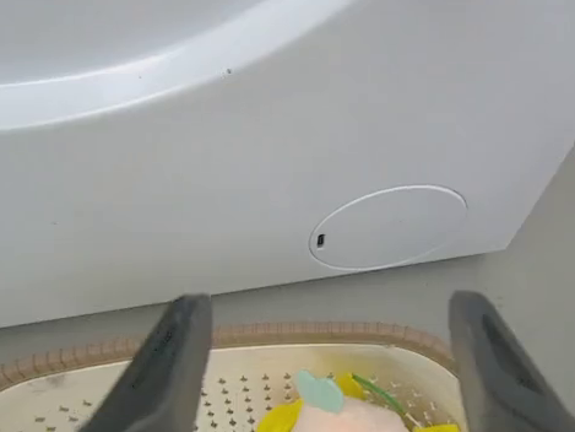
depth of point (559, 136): 36 centimetres
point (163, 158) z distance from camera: 32 centimetres
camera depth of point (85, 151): 31 centimetres
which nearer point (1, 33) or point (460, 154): point (1, 33)
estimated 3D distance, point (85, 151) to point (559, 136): 27 centimetres
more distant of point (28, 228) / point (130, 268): point (130, 268)
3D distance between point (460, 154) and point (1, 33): 24 centimetres
